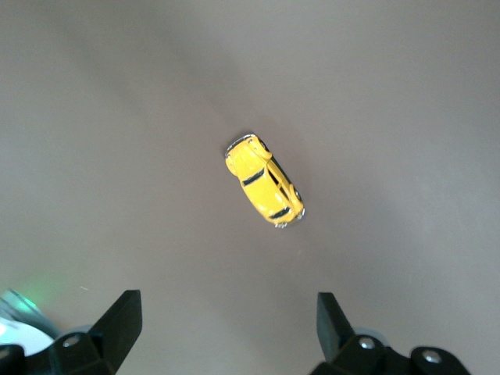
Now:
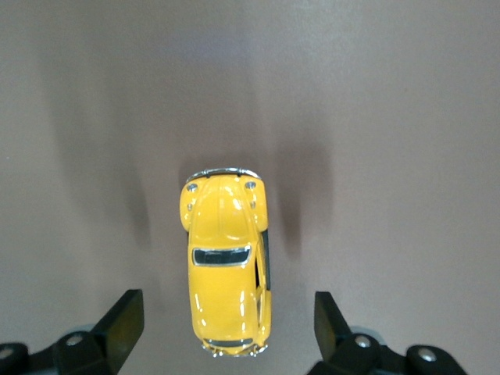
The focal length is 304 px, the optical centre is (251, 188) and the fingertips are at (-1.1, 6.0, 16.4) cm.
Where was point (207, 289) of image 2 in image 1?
[255, 194]
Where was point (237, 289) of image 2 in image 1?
[267, 188]
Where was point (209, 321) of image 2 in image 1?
[265, 206]
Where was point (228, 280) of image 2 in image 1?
[261, 186]
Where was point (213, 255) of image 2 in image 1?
[250, 179]
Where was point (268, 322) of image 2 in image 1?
[295, 197]
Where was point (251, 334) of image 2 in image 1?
[289, 205]
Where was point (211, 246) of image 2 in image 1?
[247, 176]
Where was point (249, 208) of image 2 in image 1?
[255, 151]
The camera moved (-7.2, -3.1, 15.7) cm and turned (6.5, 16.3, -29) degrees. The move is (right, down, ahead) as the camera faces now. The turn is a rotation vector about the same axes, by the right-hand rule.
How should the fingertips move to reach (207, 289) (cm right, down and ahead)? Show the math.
In image 1: (255, 194)
Lens distortion: small
With the camera's turn undone = (255, 194) rotated by (-6.5, -16.3, 29) degrees = (157, 207)
Parallax in y = 207 - 289 = -82 px
Pixels from centre = 207 - 188 = 19 px
Depth = (focal length * move down - pixels from centre * move ahead) / parallax = (304 * (-3.1) - 19 * 15.7) / (-82) = (-942.4 - 298.3) / (-82) = -1240.7 / (-82) = 15.1 cm
Right of the camera = (x - centre x) * depth / focal length = (207 - 251) * 15.1 / 304 = -2.2 cm
Down from the camera = (y - centre y) * depth / focal length = (289 - 188) * 15.1 / 304 = 5.0 cm
Offset = (right, down, depth) - fingertips = (-2.2, 5.0, 15.1) - (-1.1, 6.0, 16.4) = (-1.1, -1.0, -1.3) cm
Is that point where the fingertips would close? maybe
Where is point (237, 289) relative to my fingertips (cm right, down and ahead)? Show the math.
In image 1: (267, 188)
Lens distortion: small
With the camera's turn undone = (267, 188) rotated by (-6.5, -16.3, 29) degrees = (172, 208)
Parallax in y = 208 - 289 = -81 px
Pixels from centre = 208 - 188 = 20 px
Depth = (focal length * move down - pixels from centre * move ahead) / parallax = (304 * (-3.1) - 20 * 15.7) / (-81) = (-942.4 - 314) / (-81) = -1256.4 / (-81) = 15.5 cm
Right of the camera = (x - centre x) * depth / focal length = (237 - 251) * 15.5 / 304 = -0.7 cm
Down from the camera = (y - centre y) * depth / focal length = (289 - 188) * 15.5 / 304 = 5.1 cm
Offset = (right, down, depth) - fingertips = (-0.7, 5.1, 15.5) - (-1.1, 6.0, 16.4) = (0.4, -0.9, -0.9) cm
Is that point where the fingertips would close? yes
